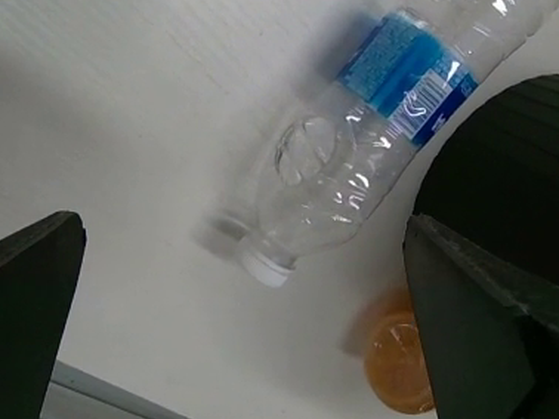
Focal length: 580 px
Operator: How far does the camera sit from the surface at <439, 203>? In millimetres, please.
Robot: 361 millimetres
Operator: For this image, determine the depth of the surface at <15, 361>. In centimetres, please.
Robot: 11.3 centimetres
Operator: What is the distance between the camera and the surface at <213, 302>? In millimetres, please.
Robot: 360 millimetres
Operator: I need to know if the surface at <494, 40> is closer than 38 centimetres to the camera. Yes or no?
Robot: yes
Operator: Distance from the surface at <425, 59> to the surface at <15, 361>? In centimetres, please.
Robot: 21.8 centimetres
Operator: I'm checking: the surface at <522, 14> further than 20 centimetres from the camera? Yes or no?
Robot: yes
